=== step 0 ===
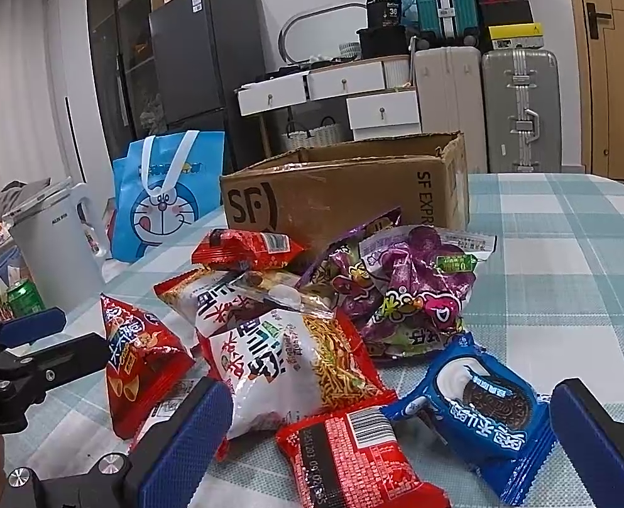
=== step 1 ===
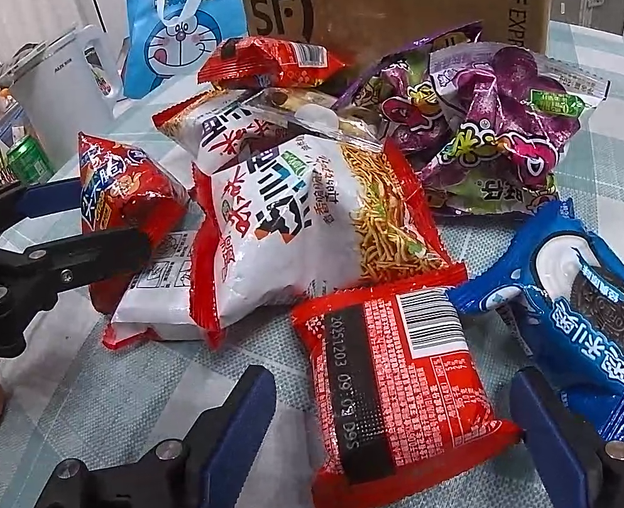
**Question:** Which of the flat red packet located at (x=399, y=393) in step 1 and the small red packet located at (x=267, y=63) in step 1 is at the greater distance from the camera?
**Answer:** The small red packet.

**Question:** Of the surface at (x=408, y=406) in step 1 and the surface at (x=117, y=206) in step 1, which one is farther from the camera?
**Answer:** The surface at (x=117, y=206) in step 1.

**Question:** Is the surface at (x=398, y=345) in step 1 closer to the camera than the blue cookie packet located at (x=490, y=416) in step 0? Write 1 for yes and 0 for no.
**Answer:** 1

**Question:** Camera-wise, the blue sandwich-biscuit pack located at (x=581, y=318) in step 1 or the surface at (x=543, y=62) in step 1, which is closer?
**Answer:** The blue sandwich-biscuit pack located at (x=581, y=318) in step 1.

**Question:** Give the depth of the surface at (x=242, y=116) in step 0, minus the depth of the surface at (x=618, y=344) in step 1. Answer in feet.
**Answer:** 7ft.

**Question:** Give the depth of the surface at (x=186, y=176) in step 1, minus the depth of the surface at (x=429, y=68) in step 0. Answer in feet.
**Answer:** -5ft.

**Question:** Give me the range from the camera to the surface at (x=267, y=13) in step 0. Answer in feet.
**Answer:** 8ft.

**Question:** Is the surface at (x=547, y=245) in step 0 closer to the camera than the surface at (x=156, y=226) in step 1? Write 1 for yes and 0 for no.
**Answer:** 0

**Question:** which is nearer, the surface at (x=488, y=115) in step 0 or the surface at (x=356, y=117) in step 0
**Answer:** The surface at (x=488, y=115) in step 0.

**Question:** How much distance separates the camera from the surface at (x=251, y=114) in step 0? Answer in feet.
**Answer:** 8ft.

